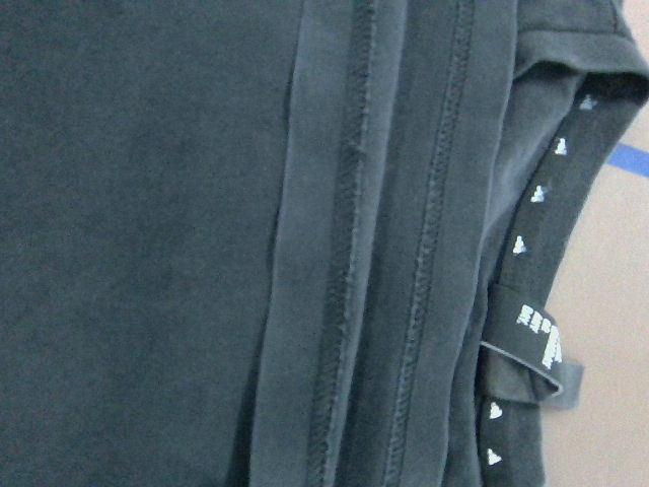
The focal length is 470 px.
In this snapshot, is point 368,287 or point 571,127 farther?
point 571,127

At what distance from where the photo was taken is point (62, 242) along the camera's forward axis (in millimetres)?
120

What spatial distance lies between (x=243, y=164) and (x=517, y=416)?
13.1cm

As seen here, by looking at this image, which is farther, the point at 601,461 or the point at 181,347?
the point at 601,461

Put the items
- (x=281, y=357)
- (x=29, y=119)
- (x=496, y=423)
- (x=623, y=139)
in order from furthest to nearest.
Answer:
(x=623, y=139)
(x=496, y=423)
(x=281, y=357)
(x=29, y=119)

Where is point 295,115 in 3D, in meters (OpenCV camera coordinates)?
(-0.009, -0.037, 0.138)

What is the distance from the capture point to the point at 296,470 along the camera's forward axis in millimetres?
138

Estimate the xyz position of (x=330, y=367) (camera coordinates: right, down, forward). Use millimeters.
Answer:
(1, 38, 142)

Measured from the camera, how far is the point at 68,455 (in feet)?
0.400

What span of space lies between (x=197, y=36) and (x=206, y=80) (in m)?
0.012

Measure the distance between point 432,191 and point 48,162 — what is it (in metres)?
0.110

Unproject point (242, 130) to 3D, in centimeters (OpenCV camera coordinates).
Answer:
(-2.4, -3.2, 13.3)

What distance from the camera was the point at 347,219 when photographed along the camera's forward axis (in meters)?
0.143

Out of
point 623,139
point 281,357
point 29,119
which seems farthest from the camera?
point 623,139

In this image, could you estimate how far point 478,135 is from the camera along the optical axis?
6.06 inches

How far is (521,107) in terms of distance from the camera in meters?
0.165

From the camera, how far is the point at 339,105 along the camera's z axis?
142mm

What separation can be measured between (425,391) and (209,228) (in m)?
0.085

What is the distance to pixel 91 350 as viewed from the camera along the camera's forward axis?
0.403ft

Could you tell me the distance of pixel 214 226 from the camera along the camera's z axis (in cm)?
13.1

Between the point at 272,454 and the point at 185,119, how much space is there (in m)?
0.098

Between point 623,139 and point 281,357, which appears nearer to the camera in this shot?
point 281,357

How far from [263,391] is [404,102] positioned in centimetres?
9.9
